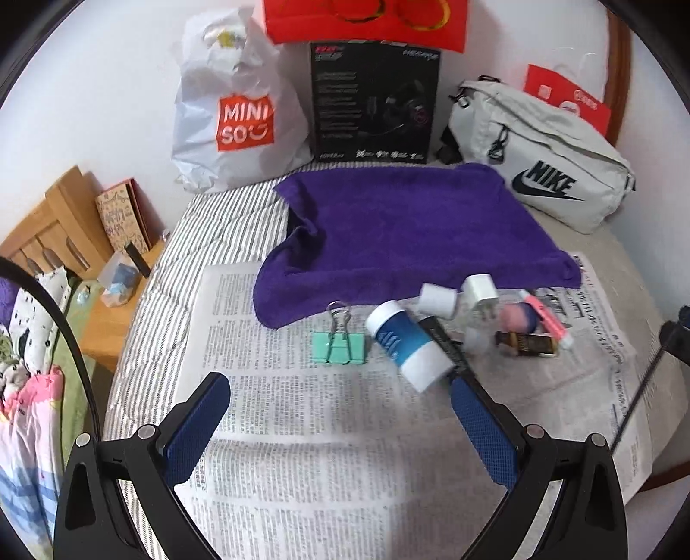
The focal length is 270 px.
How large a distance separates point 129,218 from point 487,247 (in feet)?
2.615

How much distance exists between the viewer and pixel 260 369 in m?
0.214

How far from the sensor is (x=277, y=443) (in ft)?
0.572

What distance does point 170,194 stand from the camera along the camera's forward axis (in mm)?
541

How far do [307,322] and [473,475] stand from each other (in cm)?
19.6

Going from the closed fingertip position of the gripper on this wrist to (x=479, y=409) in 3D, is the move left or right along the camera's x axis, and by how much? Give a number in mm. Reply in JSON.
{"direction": "right", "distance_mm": 50}

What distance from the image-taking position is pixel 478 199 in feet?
1.164

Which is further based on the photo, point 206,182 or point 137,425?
point 206,182

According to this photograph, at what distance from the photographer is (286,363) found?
0.714 feet

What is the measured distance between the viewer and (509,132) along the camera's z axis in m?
0.300

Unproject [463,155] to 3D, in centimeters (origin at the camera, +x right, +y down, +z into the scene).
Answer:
(23.6, -27.7, 41.8)

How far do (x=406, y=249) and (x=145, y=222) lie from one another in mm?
698

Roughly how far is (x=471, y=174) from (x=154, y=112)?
0.657 m

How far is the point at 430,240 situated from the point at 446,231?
1.31 inches

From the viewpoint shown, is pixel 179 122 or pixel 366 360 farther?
pixel 179 122

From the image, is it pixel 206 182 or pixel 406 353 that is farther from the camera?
pixel 206 182

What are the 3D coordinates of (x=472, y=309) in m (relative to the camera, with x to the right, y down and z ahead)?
(0.131, 0.011, 0.240)

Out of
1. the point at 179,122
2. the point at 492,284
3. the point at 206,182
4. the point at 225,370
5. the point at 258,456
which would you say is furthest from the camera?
the point at 206,182

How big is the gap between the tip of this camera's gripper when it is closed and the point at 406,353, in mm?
76

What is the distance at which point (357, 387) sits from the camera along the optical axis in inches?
7.98

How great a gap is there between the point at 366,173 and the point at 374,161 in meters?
0.116

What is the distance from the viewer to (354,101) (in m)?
0.342

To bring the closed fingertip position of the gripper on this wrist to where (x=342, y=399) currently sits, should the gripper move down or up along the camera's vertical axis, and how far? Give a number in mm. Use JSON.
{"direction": "down", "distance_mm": 44}

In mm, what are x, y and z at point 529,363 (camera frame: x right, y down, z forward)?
(183, 63, 203)

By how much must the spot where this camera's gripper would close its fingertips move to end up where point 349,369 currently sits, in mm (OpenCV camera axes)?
(7, 24, 83)

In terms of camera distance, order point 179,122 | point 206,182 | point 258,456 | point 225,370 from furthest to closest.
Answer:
point 206,182
point 179,122
point 225,370
point 258,456

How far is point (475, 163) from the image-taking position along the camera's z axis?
0.363m
